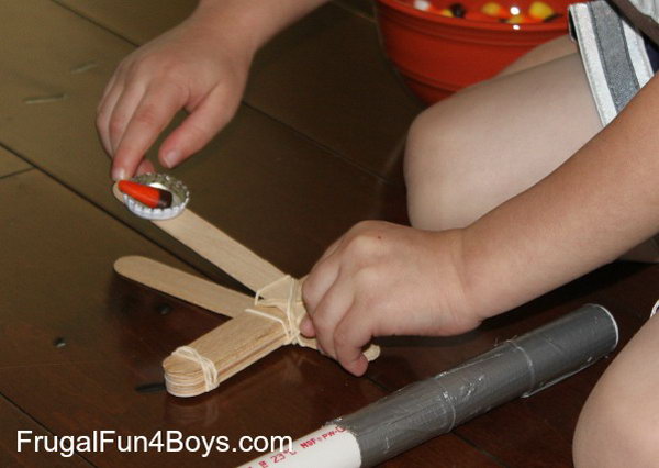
* **the bottle cap span:** 1.3 in
* **the orange candy @ (146, 193) end-to-end length:** 1.0 in
* **length (the wooden craft stick @ (247, 312)):** 5.4 in
* **the wooden craft stick @ (247, 312) distance from viewpoint:** 31.7 in
